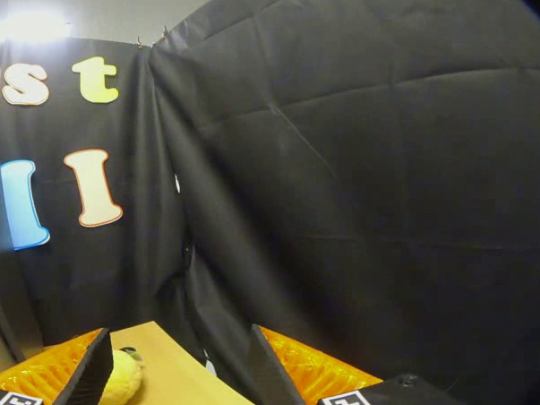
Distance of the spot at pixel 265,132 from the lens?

Depth: 65.7 cm.

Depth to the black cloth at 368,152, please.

Maybe 51.7 cm.

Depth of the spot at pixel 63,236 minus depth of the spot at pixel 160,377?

It's 15.1 cm farther away.

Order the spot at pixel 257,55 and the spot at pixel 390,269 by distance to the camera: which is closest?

the spot at pixel 390,269

